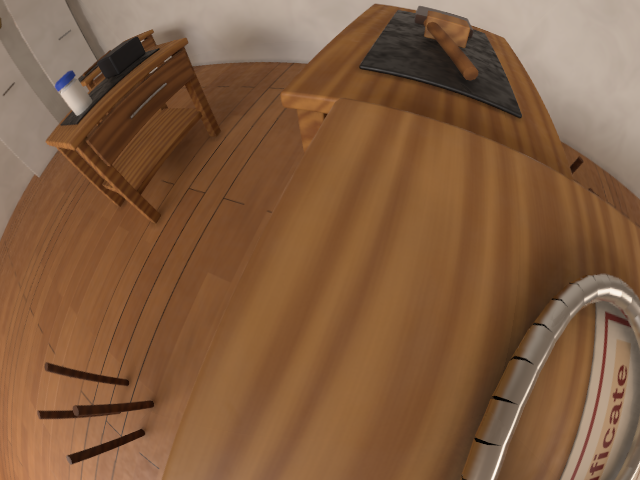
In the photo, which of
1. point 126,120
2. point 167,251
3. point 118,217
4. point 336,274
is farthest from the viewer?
point 118,217

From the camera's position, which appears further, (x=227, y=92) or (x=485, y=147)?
(x=227, y=92)

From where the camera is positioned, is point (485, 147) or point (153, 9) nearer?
point (485, 147)

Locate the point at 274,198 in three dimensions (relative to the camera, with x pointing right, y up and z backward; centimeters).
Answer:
(-21.7, 19.8, -118.7)

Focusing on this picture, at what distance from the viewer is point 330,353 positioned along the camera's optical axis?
0.512 ft

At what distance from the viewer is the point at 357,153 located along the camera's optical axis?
228 mm

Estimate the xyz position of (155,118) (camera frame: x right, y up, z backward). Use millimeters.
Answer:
(-1080, 798, -1290)

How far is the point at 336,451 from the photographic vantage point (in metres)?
0.126

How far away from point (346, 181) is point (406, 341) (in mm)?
137

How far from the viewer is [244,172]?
1277mm

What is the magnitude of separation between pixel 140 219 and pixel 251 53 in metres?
1.738

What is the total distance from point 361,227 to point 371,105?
0.532ft

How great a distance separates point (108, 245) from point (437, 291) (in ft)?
5.510

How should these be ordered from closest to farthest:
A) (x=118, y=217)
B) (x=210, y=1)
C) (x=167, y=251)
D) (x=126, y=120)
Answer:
(x=126, y=120) → (x=167, y=251) → (x=118, y=217) → (x=210, y=1)

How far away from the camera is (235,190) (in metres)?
1.229

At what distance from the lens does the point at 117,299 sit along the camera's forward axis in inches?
39.74

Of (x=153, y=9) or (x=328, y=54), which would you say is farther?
(x=153, y=9)

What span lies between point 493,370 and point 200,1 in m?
2.742

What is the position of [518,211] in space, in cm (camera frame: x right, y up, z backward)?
(19.1, 2.7, -19.1)

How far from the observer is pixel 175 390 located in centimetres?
82.3

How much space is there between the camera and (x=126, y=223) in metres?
1.210

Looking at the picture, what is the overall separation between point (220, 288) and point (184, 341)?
290 millimetres

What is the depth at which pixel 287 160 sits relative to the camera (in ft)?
4.227
